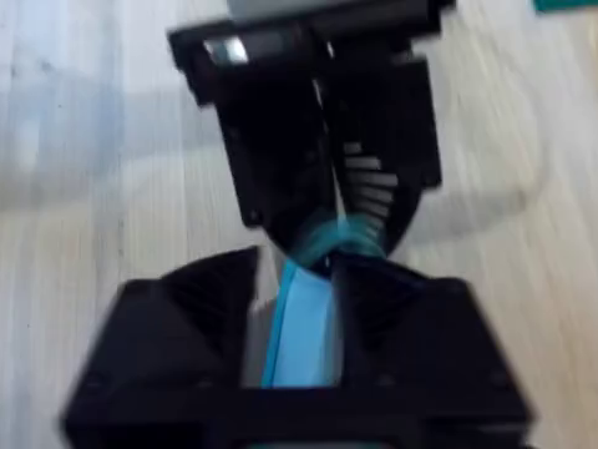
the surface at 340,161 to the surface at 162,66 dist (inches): 8.7
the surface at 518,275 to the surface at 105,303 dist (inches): 10.8
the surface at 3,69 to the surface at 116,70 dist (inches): 3.7
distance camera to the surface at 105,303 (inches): 12.0
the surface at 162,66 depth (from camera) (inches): 13.9
